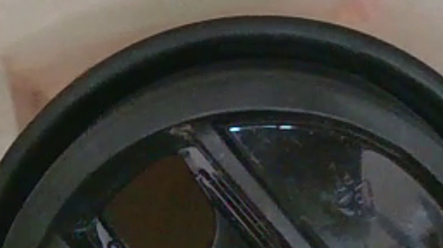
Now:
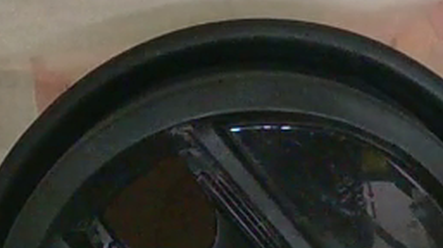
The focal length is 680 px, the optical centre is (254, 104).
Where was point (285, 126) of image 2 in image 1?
moved
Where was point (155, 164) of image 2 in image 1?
moved
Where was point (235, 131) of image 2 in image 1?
moved
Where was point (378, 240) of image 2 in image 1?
moved
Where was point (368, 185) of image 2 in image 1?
moved
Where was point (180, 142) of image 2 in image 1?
moved
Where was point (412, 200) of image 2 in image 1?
moved
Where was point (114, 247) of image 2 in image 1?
moved
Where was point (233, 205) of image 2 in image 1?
moved
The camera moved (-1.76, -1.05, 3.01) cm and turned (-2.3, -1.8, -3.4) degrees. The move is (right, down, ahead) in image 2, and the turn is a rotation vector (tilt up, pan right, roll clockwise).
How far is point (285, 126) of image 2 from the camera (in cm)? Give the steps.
In image 1: it moved, so can't triangulate
Depth ≈ 8.7 cm
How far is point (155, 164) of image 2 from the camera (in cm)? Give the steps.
In image 1: it moved, so can't triangulate
Depth ≈ 8.7 cm
